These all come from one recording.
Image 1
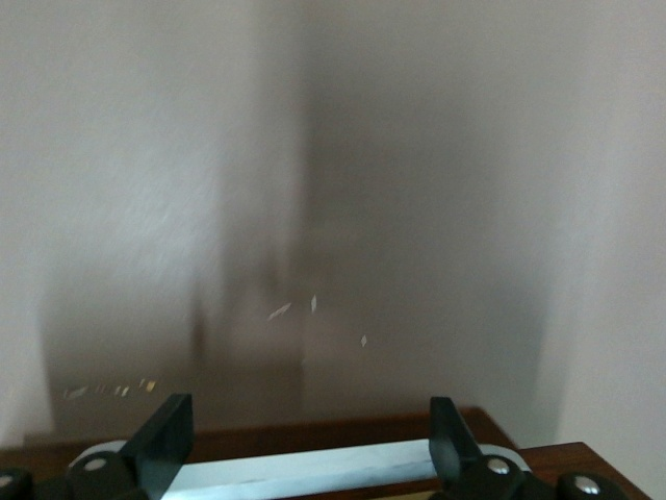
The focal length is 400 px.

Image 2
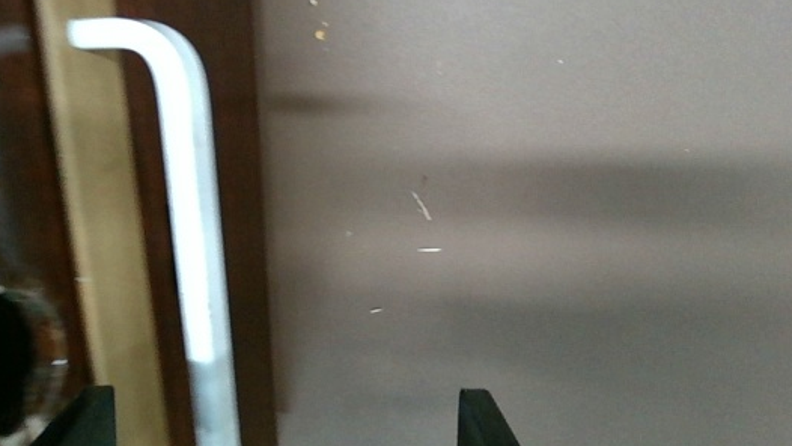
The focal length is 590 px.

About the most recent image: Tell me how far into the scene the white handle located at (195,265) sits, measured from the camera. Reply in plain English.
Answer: Looks like 16.1 cm.
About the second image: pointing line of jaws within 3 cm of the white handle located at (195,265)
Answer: no
